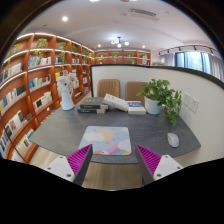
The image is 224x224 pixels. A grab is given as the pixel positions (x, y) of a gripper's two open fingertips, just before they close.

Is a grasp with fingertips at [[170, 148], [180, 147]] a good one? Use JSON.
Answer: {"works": false, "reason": "slips"}

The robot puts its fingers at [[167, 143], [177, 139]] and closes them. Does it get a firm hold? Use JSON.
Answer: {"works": true}

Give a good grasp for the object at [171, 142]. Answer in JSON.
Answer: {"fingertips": [[167, 143], [179, 142]]}

